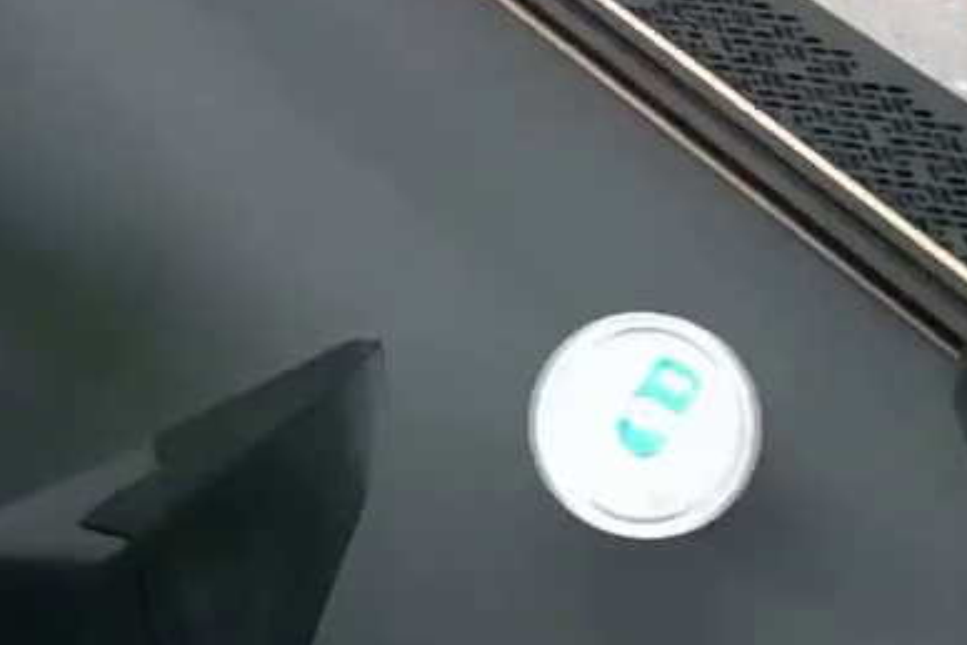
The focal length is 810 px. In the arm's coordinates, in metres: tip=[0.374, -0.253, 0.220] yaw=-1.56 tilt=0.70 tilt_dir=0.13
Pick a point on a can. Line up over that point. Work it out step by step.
Can: pixel (640, 406)
Where the gripper would land: (678, 425)
Offset right in the image ≈ -0.009 m
Offset up in the image ≈ 0.004 m
Image right, in the arm's axes = (cos(yaw), sin(yaw)) = (cos(-1.56), sin(-1.56)) = (0.011, -1.000)
Image up, in the arm's axes = (-sin(yaw), cos(yaw)) = (1.000, 0.011)
Move = offset right × image right + offset up × image up = -0.009 × (0.011, -1.000) + 0.004 × (1.000, 0.011) = (0.004, 0.009) m
Goal = tip + move = (0.374, -0.253) + (0.004, 0.009) = (0.378, -0.244) m
Length of the move = √(0.004² + 0.009²) = 0.010 m
Lined up before the move (within 0.02 m)? 0.010 < 0.02, so yes
